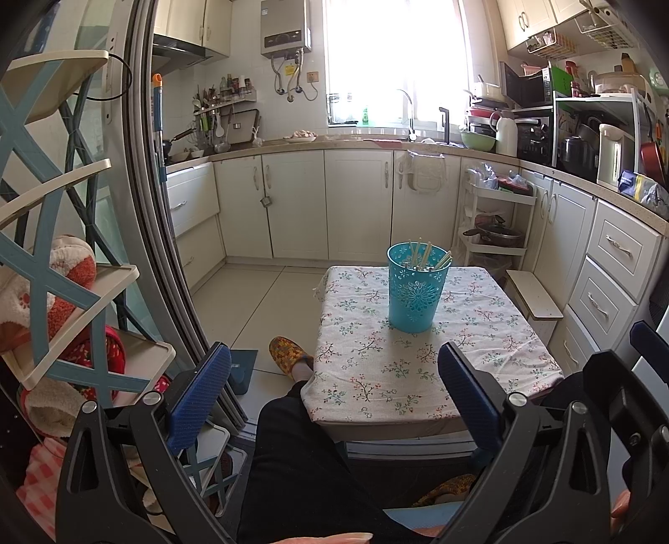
farther item, the spot at 366,137 vs the spot at 283,304 = spot at 366,137
the spot at 360,64 depth from viewpoint (cm) = 142
direct distance the spot at 213,389–the spot at 146,290 (cm) = 45
farther one between the spot at 229,139 and the spot at 158,205 = spot at 229,139
camera-to-spot at 146,290 distance (cm) = 41
estimated 3D distance, the spot at 366,137 to the spot at 158,205 (cm) = 153
